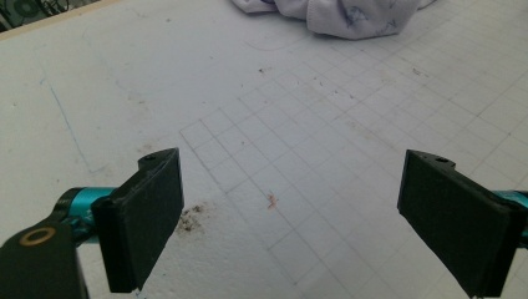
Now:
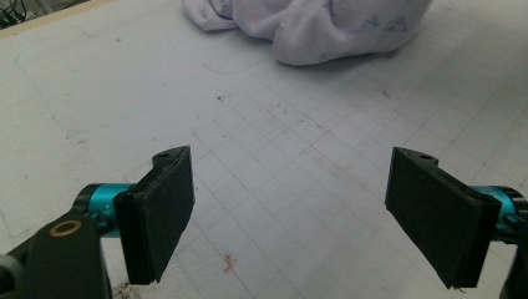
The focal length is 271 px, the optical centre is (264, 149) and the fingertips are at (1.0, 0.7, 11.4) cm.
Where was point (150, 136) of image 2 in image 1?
[200, 99]
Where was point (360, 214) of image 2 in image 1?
[389, 170]
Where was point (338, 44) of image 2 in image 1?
[362, 25]
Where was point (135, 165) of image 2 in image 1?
[188, 122]
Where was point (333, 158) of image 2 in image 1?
[364, 123]
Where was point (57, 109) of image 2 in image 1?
[120, 75]
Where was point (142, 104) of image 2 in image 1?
[192, 73]
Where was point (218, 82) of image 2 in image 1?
[259, 57]
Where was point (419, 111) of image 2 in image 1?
[447, 87]
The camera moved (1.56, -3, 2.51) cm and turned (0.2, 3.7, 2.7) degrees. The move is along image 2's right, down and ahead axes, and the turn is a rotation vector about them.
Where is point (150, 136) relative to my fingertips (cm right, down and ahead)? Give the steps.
Same point in image 1: (200, 99)
Lens distortion: small
Without the rotation = (200, 99) rotated by (-0.2, -3.7, -2.7) degrees = (179, 103)
Shift in y = 103 − 136 = -33 px
Pixels from centre = 103 − 149 = -46 px
Depth = (focal length × move down − pixels from centre × move ahead) / shift = (271 × (-3) − (-46) × 2.51) / (-33) = (-813 − (-115.46)) / (-33) = -697.54 / (-33) = 21.1 cm
Right of the camera = (x − centre x) × depth / focal length = (150 − 264) × 21.1 / 271 = -8.9 cm
Down from the camera = (y − centre y) × depth / focal length = (136 − 149) × 21.1 / 271 = -1.0 cm
From the fingertips = (right, down, depth) − fingertips = (-8.9, -1.0, 21.1) − (1.0, 0.7, 11.4) = (-9.9, -1.7, 9.7) cm
Is that point where the fingertips would close? no
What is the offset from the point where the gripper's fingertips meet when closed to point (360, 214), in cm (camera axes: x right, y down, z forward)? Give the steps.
Same point in image 1: (389, 170)
Lens distortion: small
Without the rotation = (389, 170) rotated by (-0.2, -3.7, -2.7) degrees = (369, 165)
Shift in y = 165 − 214 = -49 px
Pixels from centre = 165 − 149 = 16 px
Depth = (focal length × move down − pixels from centre × move ahead) / shift = (271 × (-3) − 16 × 2.51) / (-49) = (-813 − 40.16) / (-49) = -853.16 / (-49) = 17.4 cm
Right of the camera = (x − centre x) × depth / focal length = (360 − 264) × 17.4 / 271 = 6.2 cm
Down from the camera = (y − centre y) × depth / focal length = (214 − 149) × 17.4 / 271 = 4.2 cm
From the fingertips = (right, down, depth) − fingertips = (6.2, 4.2, 17.4) − (1.0, 0.7, 11.4) = (5.2, 3.5, 6.0) cm
Is that point where the fingertips would close? no
